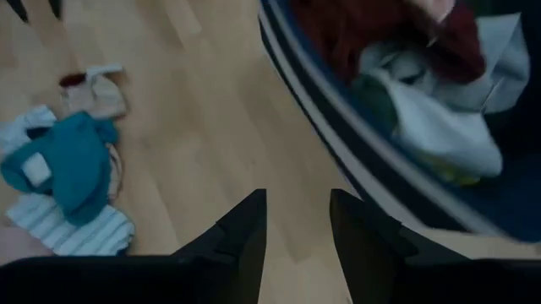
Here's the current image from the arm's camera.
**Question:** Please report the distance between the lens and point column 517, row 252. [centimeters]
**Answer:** 39.9

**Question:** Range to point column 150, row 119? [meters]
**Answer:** 0.431

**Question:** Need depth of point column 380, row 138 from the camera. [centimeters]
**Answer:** 19.7

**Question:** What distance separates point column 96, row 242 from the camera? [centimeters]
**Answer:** 35.0

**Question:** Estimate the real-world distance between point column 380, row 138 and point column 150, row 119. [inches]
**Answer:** 14.2

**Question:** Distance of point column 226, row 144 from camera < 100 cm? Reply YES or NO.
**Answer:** YES.

